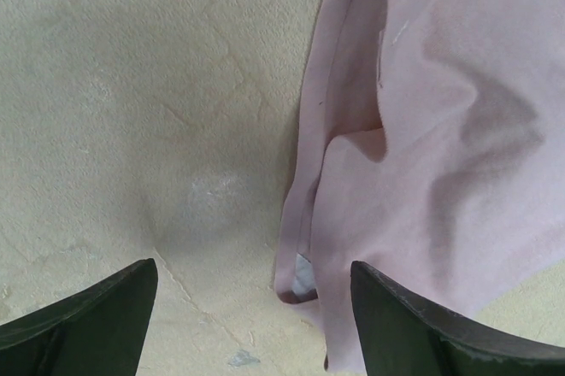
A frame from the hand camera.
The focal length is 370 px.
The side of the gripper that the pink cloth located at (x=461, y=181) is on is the right.
